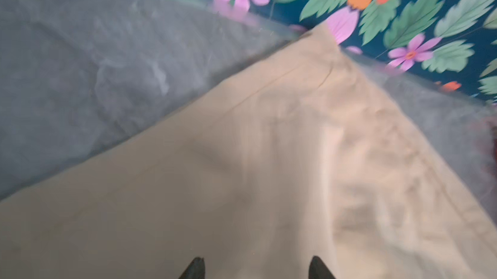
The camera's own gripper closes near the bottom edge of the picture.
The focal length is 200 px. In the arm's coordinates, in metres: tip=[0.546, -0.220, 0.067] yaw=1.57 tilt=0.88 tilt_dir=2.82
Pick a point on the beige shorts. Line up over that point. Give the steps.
Beige shorts: at (262, 174)
Going straight down, the gripper lands at: (231, 258)
Gap right in the picture ~ 0.021 m
Gap up in the picture ~ 0.056 m
Picture right, in the arm's axes = (cos(yaw), sin(yaw)) = (cos(1.57), sin(1.57)) = (0.001, 1.000)
Picture up, in the arm's axes = (-sin(yaw), cos(yaw)) = (-1.000, 0.001)
Move = gap right * picture right + gap up * picture up = 0.021 * (0.001, 1.000) + 0.056 * (-1.000, 0.001) = (-0.056, 0.021) m
Goal = tip + move = (0.546, -0.220) + (-0.056, 0.021) = (0.490, -0.199) m
Length of the move = sqrt((-0.056)**2 + 0.021**2) = 0.060 m
Lined up to begin with (within 0.02 m)? 0.060 >= 0.02, so no
